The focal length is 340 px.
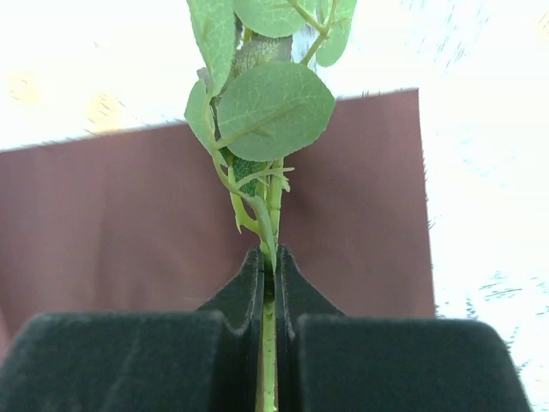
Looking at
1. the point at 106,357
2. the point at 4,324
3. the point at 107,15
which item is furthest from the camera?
the point at 4,324

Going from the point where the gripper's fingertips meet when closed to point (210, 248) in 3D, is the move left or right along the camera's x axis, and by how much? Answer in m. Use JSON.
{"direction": "left", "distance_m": 0.035}

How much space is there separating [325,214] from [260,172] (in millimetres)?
83

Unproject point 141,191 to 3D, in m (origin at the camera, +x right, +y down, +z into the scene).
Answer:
(-0.074, -0.010, 0.185)

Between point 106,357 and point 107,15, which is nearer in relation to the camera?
point 106,357

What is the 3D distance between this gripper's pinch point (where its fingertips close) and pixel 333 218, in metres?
0.057

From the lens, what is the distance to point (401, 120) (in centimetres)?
18.5

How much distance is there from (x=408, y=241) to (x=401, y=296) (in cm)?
3.4

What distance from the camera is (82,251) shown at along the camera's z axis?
0.190 metres

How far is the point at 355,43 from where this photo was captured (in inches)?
7.01

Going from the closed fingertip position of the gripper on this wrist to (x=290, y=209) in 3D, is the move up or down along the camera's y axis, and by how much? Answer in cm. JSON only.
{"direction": "up", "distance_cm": 2.0}

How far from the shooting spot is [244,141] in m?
0.109

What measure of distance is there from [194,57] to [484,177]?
176mm

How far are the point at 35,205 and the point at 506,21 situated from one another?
274mm

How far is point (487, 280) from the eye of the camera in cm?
20.5

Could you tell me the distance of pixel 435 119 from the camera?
0.186m

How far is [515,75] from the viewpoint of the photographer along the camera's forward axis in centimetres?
18.3

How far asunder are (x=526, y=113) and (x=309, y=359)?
0.218 meters

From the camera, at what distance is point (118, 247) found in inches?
7.51

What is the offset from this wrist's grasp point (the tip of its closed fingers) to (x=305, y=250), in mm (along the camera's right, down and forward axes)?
(19, 4, 47)

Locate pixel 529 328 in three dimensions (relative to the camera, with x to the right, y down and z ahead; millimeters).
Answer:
(162, 75, 211)

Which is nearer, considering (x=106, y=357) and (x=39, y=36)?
(x=106, y=357)

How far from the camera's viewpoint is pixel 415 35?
7.01 inches

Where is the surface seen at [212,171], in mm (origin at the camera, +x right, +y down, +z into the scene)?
(-34, -21, 185)

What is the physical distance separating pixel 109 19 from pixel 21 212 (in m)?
0.115

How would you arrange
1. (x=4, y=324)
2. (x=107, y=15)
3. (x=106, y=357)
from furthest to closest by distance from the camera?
1. (x=4, y=324)
2. (x=107, y=15)
3. (x=106, y=357)
